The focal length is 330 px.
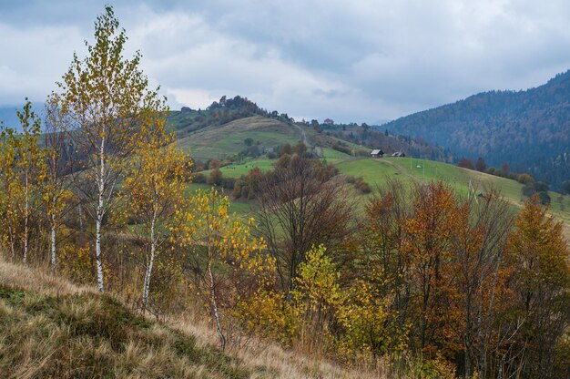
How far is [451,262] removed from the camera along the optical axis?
2789 centimetres

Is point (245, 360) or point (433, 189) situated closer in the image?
point (245, 360)

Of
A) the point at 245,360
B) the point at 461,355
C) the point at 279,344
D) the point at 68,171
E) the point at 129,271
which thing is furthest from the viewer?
the point at 461,355

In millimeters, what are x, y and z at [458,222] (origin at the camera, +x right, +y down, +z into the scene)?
(12362, 2369, 23562)

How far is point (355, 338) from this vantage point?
1880 cm

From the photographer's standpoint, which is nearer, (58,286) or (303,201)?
(58,286)

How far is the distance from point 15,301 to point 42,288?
1326 mm

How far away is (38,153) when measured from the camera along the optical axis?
13.4m

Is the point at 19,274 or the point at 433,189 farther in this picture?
the point at 433,189

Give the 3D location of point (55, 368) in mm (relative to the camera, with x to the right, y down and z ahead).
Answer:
(-3083, 2399, 4434)

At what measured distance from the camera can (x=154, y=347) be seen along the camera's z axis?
5.96 metres

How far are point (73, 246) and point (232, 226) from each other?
25.1 metres

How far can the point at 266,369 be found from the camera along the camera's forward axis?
22.4 ft

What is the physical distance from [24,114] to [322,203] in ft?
72.9

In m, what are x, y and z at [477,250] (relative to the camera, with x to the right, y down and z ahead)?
(14.00, 4.47, 24.03)

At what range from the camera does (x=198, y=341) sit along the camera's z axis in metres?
6.91

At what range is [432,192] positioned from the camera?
28797 millimetres

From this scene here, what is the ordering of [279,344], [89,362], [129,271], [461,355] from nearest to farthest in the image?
1. [89,362]
2. [279,344]
3. [129,271]
4. [461,355]

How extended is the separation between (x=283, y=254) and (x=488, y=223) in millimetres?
16651

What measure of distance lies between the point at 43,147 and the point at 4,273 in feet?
31.3

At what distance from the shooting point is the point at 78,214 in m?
33.3

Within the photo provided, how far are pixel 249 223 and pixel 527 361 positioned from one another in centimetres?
2484

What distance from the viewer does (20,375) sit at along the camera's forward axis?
410 cm
